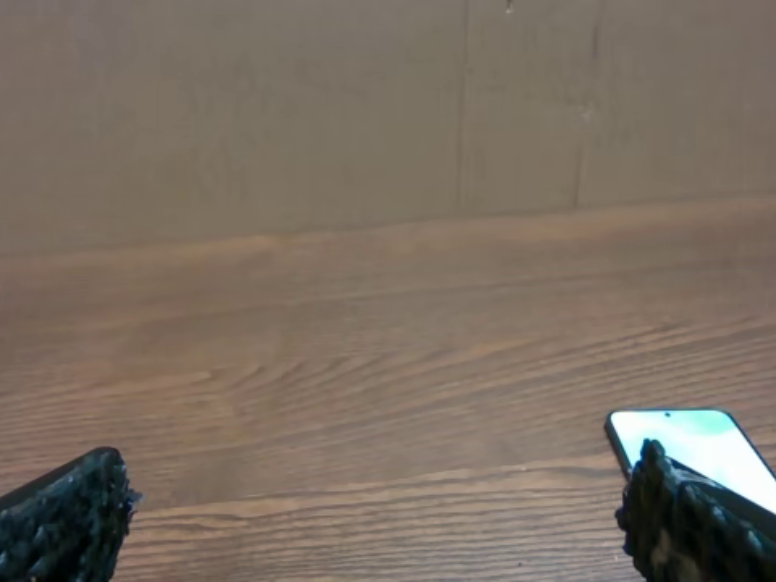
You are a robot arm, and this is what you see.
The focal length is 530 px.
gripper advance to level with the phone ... 0.17 m
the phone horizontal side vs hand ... Right
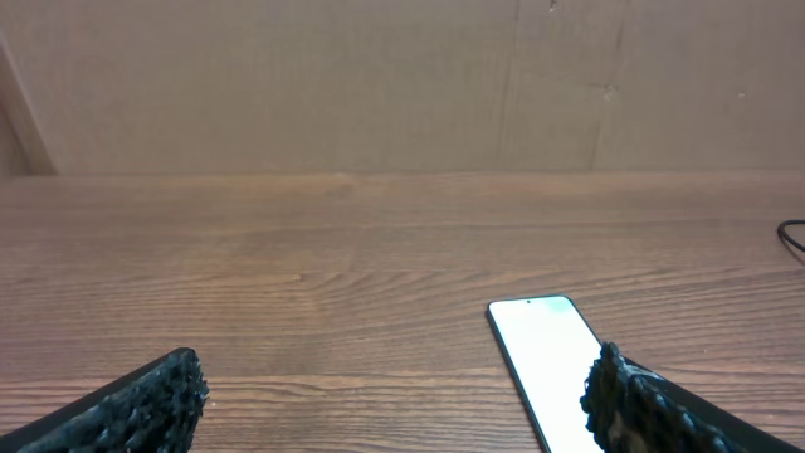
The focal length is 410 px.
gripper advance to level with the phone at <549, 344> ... 0.18 m
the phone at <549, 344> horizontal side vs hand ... Right
